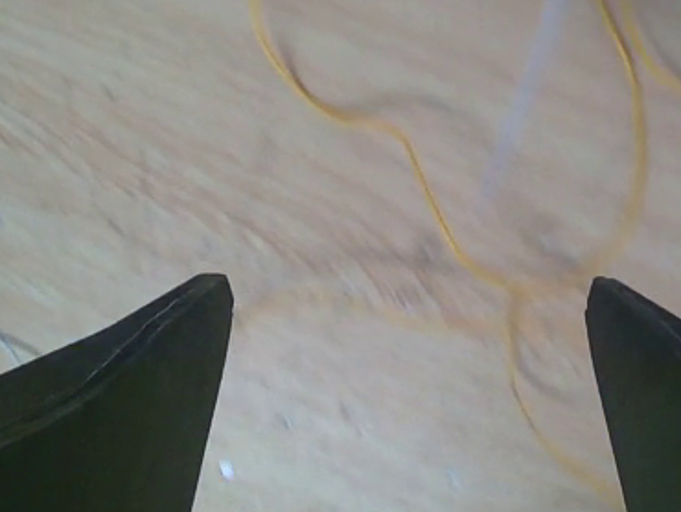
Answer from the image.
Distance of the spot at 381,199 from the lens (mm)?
Around 270 mm.
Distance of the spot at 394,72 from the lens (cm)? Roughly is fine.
About 26 cm.
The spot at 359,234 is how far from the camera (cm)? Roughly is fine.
It's roughly 28 cm from the lens.
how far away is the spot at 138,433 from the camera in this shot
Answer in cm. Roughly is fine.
I'd estimate 11 cm.
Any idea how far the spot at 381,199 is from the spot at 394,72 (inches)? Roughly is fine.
Around 2 in.
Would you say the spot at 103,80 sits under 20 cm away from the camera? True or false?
false
